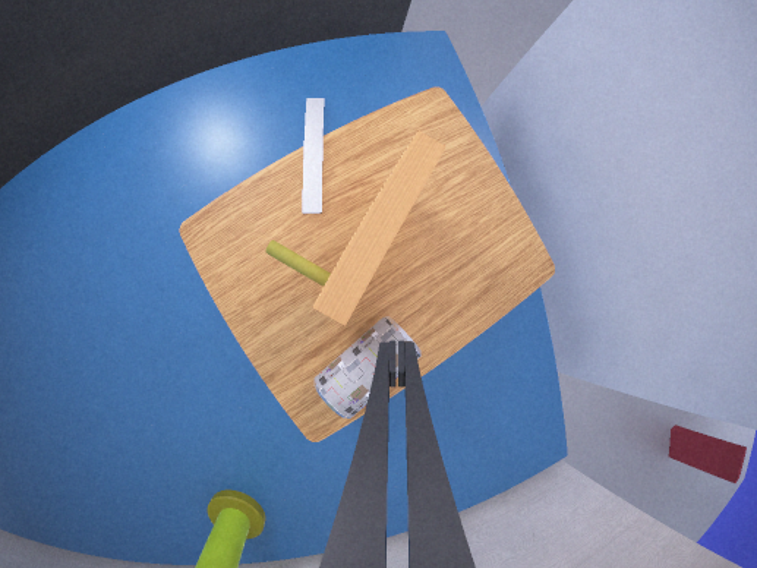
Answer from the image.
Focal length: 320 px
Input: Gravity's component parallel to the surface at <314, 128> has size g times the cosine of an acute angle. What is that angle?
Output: 90 deg.
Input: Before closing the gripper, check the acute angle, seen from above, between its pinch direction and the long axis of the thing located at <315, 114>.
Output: 87 deg.
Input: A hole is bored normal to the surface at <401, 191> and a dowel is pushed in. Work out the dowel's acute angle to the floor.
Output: 90 deg.
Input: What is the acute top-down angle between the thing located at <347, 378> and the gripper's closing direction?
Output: 41 deg.
